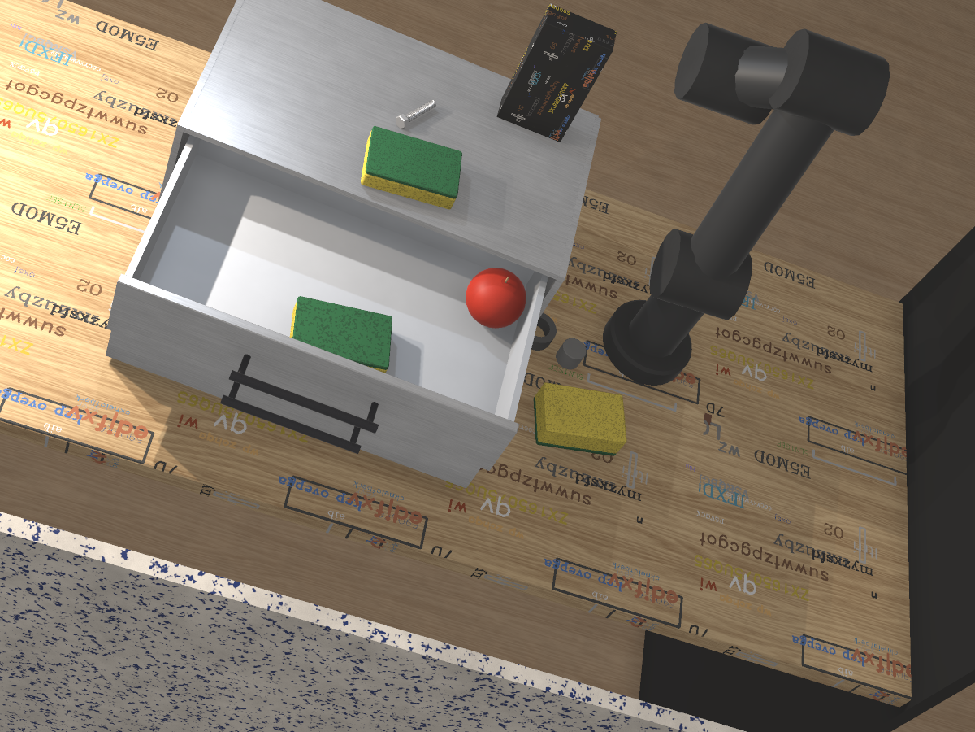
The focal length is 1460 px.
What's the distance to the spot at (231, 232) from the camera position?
about 1.73 m
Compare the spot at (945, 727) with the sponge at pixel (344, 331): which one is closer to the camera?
the sponge at pixel (344, 331)
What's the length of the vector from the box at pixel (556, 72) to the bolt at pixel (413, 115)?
about 0.18 m
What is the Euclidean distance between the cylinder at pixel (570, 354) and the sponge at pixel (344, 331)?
about 0.37 m
